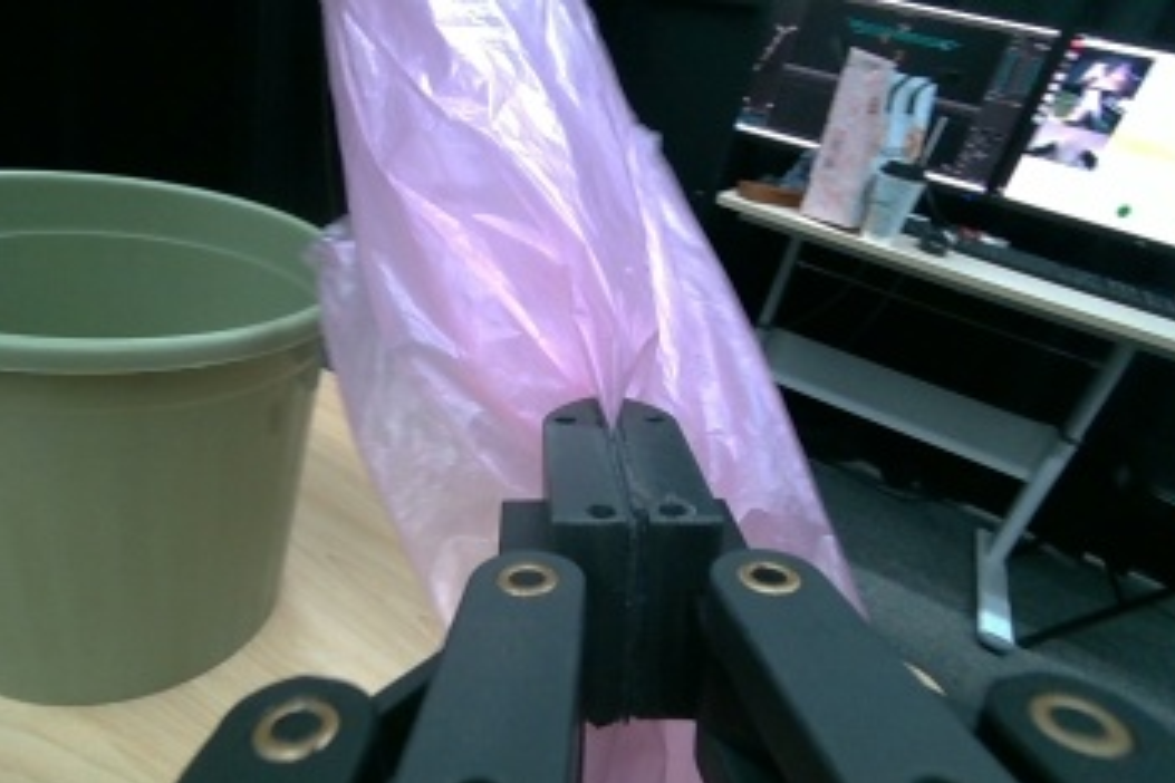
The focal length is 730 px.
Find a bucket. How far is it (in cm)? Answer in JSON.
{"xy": [51, 436], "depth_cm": 25.4}
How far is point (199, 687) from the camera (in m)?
0.357
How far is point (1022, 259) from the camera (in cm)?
153.3
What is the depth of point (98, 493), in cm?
27.4
